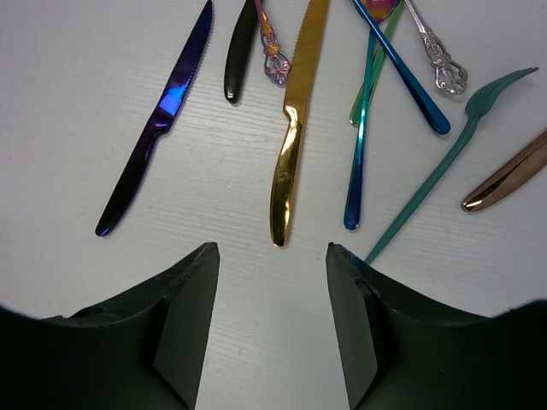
Q: If the blue knife at <162, 119> were spun around to face directly away from the silver ornate handle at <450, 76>, which side of the picture would it be facing, right or left?
A: left
Q: If the gripper pulled the silver ornate handle sideways toward itself, which way would the silver ornate handle slide, left or right, from the camera's view?
A: left
Q: If we cropped this photo down to only its left half, would the gold knife at <531, 160> still be in it?
A: no
Q: If the gold knife at <531, 160> and the blue knife at <162, 119> were accidentally swapped, on which side of the gold knife at <531, 160> would the blue knife at <162, 119> then be, right or left?
A: right
